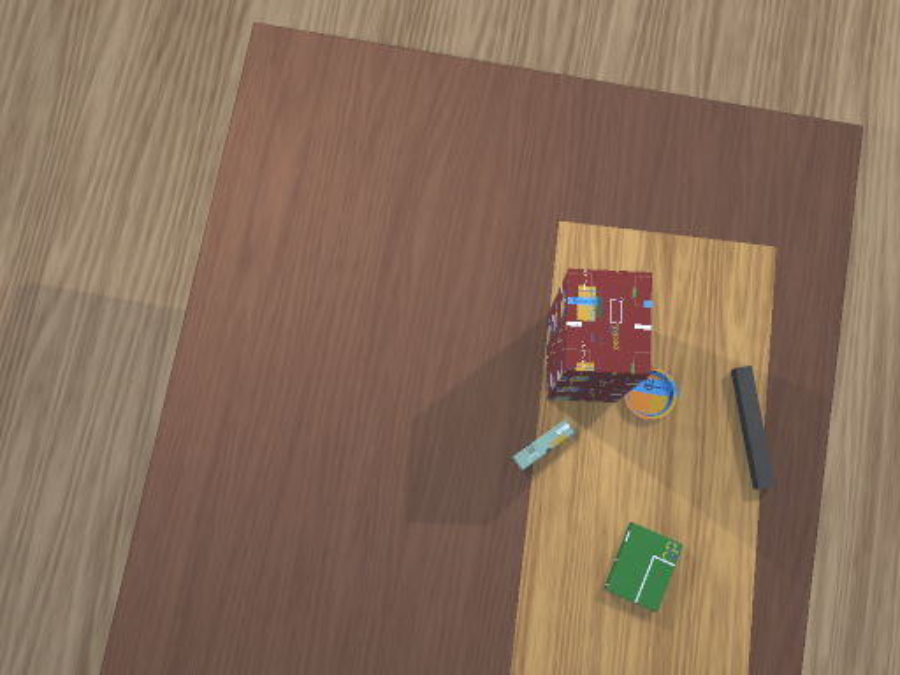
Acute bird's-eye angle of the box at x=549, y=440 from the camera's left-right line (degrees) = 35
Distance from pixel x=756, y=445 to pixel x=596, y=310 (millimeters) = 287
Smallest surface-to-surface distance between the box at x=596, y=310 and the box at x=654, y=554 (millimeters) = 130
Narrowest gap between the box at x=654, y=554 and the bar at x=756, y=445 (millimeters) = 100
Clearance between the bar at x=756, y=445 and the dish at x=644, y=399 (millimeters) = 66
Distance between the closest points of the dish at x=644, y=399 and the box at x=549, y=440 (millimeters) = 64
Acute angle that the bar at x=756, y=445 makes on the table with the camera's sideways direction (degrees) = 82
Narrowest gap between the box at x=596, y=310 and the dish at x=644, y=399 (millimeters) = 7
